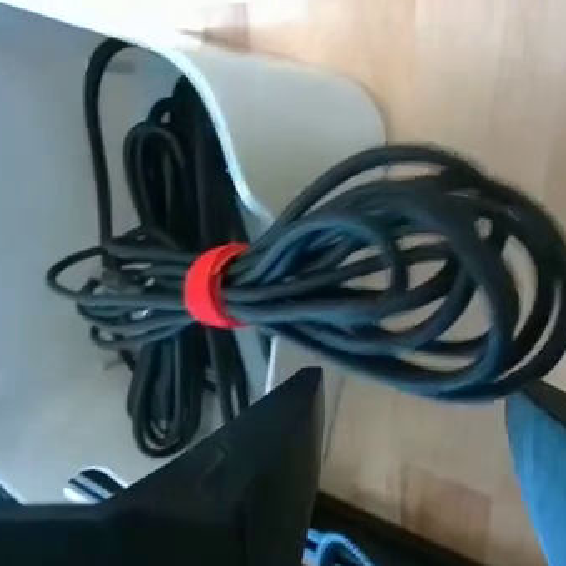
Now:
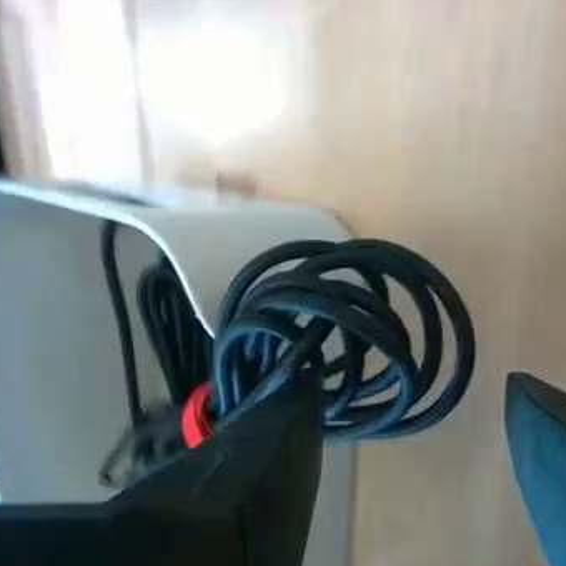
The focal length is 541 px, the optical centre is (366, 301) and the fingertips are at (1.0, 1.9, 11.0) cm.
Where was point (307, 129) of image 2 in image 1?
out of view
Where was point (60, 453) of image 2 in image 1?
[33, 325]
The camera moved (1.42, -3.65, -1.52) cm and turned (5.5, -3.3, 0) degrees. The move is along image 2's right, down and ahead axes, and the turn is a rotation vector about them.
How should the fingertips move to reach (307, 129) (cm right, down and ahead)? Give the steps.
Match in image 1: out of view, so can't triangulate
Estimated depth: about 19.7 cm
Right of the camera = (x - centre x) * depth / focal length = (307 - 366) * 19.7 / 541 = -2.1 cm
Down from the camera = (y - centre y) * depth / focal length = (129 - 301) * 19.7 / 541 = -6.3 cm
From the fingertips = (right, down, depth) - fingertips = (-2.1, -6.3, 19.7) - (1.0, 1.9, 11.0) = (-3.1, -8.2, 8.7) cm
Between the fingers? no
